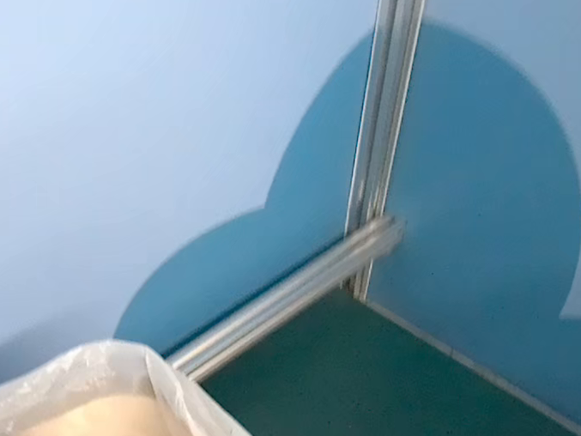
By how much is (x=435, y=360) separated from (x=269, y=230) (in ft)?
0.854

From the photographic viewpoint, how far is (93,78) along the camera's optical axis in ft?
1.470

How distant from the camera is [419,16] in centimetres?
71.7

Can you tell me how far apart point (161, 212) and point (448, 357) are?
0.413 metres

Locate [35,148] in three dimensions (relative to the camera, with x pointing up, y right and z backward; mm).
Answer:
(50, -194, -426)

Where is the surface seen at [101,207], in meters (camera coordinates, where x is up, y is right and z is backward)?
(0.009, -0.167, -0.497)

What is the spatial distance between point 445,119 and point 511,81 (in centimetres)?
7.6

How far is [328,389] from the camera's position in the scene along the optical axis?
0.700 m

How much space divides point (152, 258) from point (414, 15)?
14.74 inches

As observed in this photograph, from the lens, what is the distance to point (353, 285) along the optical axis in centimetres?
87.2

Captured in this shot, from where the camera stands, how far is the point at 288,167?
68.7cm

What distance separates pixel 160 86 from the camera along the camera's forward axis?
0.503 meters

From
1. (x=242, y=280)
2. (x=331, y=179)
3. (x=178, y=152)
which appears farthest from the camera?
(x=331, y=179)

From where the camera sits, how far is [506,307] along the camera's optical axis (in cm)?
74.8

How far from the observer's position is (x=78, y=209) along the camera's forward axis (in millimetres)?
477

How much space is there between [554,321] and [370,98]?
0.315 meters

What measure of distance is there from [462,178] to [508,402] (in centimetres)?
24.6

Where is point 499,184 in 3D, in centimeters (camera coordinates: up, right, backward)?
(2.3, 21.7, -71.6)

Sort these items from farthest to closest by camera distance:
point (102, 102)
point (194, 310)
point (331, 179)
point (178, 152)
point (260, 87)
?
1. point (331, 179)
2. point (194, 310)
3. point (260, 87)
4. point (178, 152)
5. point (102, 102)

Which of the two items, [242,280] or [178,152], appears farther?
[242,280]

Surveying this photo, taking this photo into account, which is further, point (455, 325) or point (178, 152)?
point (455, 325)

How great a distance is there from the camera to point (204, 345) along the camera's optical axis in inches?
25.59

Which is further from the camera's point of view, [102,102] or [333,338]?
[333,338]
